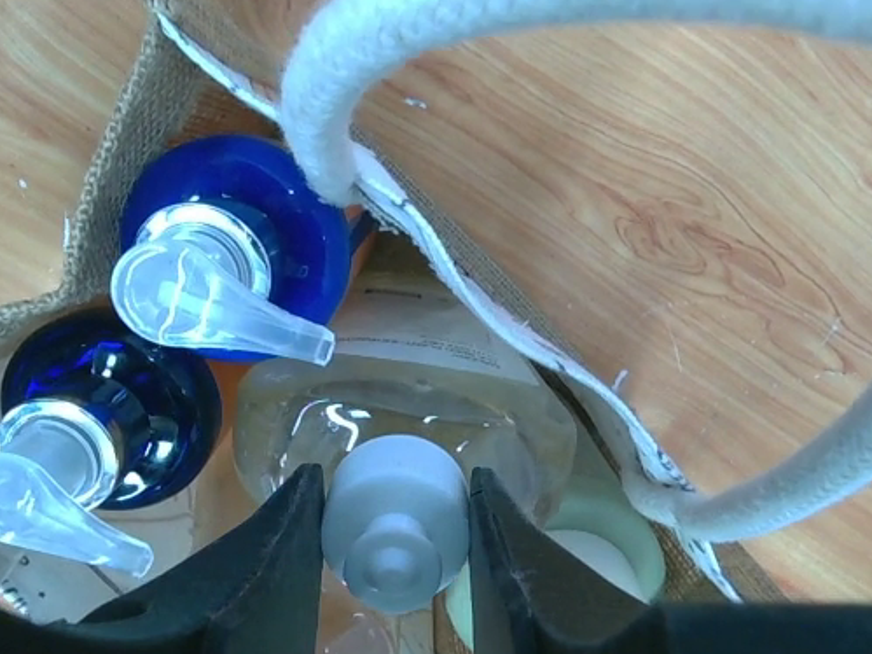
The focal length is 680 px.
For my lab report, what is the width of the labelled bottle near (233,270)? Tell me briefly.
Maybe 5.2 centimeters.

Tell me the distance from the viewpoint to the labelled bottle near (233,270). Answer in a sentence.
It's about 13.2 centimeters away.

